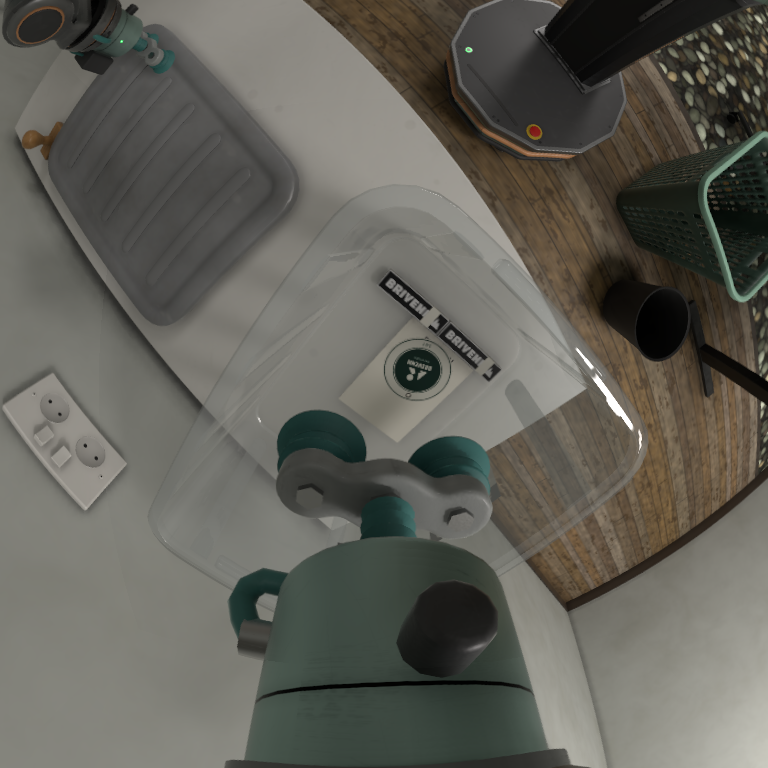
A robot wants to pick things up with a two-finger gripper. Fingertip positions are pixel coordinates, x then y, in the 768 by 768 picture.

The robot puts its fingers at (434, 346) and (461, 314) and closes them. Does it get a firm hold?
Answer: Yes

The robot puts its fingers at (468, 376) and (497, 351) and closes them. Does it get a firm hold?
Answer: No

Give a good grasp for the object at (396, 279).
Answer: [[429, 339], [455, 312]]

